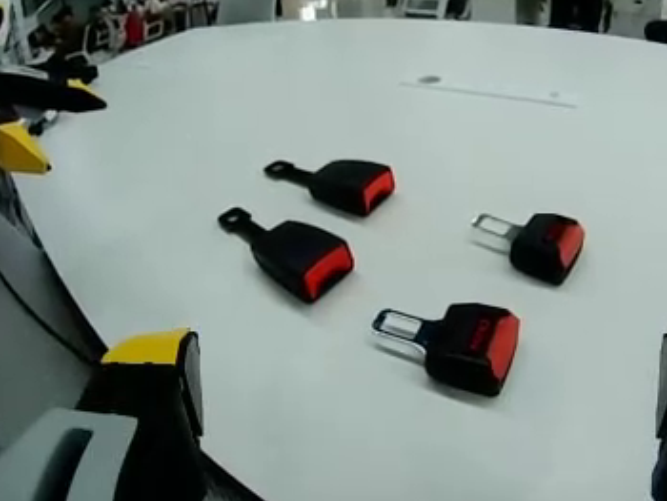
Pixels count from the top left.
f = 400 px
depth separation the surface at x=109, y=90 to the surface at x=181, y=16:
3.23m.
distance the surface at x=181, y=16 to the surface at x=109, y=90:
4.24m.
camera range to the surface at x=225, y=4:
1.62m.
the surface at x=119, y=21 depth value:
4.15m.
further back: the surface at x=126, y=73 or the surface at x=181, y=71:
The surface at x=126, y=73.
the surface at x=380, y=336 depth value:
0.26m.
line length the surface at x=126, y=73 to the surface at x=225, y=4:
0.73m.
